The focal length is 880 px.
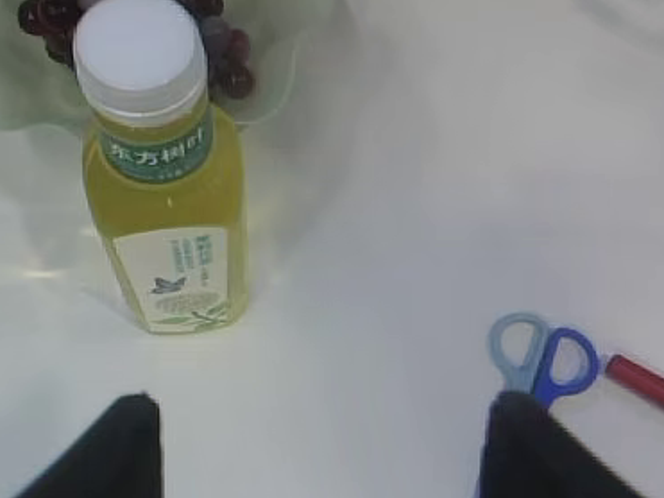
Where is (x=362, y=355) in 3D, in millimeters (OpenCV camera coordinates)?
(15, 53, 443)

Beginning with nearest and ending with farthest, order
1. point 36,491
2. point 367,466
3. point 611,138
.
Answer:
point 36,491 → point 367,466 → point 611,138

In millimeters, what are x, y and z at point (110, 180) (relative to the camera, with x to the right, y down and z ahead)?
(-80, -25, 313)

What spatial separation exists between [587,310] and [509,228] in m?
0.059

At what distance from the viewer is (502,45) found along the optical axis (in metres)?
0.526

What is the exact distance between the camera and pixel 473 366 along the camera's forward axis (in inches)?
17.52

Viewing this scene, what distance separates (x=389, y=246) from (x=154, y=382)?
0.459 ft

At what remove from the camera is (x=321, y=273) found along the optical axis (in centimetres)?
45.9

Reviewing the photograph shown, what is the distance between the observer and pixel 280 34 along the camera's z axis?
0.486 m

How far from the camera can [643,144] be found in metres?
0.504

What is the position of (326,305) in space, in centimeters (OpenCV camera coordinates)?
(-0.3, 2.9, 45.2)

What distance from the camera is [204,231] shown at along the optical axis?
0.333 m

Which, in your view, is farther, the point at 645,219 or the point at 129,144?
the point at 645,219

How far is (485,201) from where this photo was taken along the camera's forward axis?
483 millimetres

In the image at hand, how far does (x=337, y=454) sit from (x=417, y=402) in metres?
0.047

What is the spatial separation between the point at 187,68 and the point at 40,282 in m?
0.217

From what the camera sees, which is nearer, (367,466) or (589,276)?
(367,466)

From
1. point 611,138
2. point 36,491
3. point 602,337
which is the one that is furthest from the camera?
point 611,138

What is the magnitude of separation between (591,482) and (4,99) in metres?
0.406

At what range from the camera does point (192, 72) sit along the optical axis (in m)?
0.271

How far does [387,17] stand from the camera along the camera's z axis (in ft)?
1.736

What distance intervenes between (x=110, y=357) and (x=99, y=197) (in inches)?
5.37
